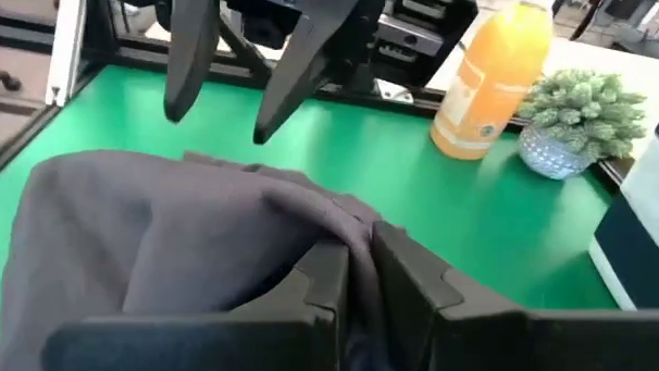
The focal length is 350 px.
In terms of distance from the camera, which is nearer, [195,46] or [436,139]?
[195,46]

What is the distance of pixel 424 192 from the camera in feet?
1.40

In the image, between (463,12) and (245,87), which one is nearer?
(463,12)

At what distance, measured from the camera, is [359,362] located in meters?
0.09

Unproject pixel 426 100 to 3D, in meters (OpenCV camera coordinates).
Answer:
(0.152, -0.133, 0.557)

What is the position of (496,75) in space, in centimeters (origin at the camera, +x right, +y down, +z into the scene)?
(19.1, -12.6, 40.7)

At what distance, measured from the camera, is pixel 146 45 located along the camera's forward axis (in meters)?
0.49

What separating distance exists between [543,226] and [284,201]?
1.389ft

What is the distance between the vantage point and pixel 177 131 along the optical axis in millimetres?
414

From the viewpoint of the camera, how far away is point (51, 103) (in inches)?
15.61

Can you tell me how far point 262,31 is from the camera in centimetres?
17.8

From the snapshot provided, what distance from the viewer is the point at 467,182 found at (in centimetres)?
45.8

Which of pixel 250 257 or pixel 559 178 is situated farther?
pixel 559 178

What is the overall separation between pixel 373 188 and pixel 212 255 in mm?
318

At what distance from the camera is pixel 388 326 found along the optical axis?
9.1cm

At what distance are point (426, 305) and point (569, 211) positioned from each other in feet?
1.60

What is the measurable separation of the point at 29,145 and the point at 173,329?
1.420 feet

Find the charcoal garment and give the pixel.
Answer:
[356, 220]
